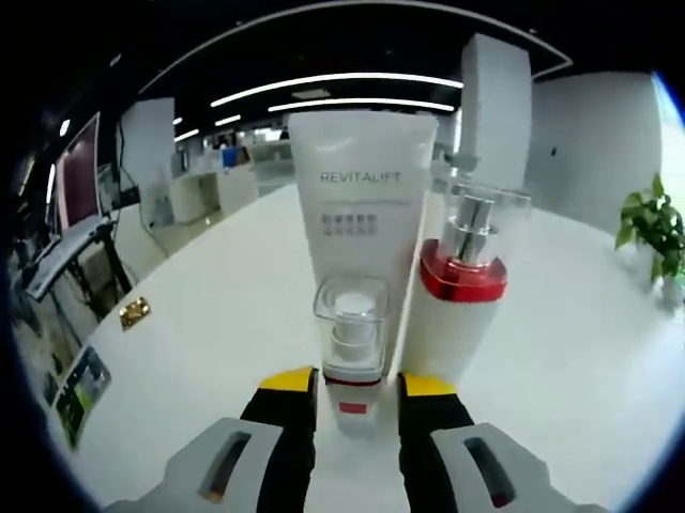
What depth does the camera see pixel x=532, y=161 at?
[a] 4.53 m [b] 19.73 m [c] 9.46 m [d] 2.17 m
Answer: [d]
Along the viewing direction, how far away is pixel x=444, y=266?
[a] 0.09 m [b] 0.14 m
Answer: [a]
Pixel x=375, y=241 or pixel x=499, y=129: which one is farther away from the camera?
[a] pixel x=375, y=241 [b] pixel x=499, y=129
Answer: [b]
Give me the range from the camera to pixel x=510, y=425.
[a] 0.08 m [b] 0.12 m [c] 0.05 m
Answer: [b]
